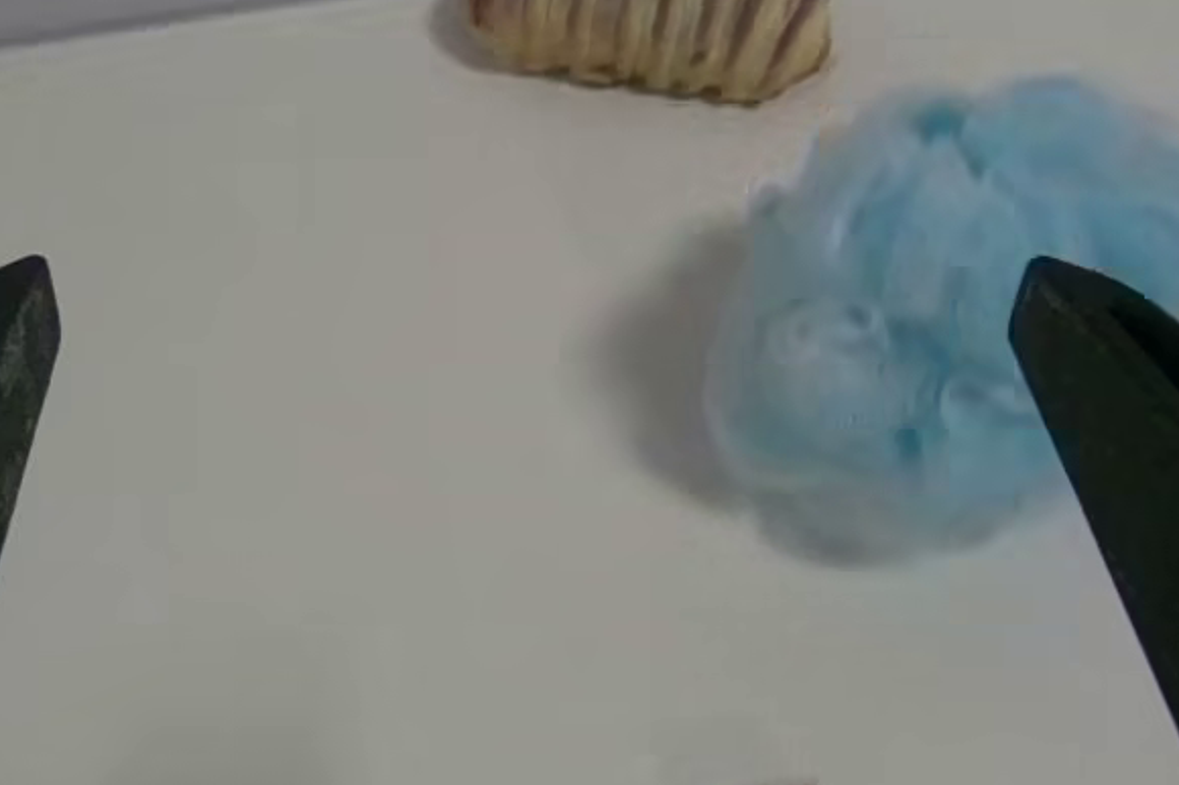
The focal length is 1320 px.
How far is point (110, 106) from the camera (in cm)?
54.4
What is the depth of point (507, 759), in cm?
35.8
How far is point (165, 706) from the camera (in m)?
0.38
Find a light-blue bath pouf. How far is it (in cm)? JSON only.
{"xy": [958, 318], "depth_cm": 31.7}
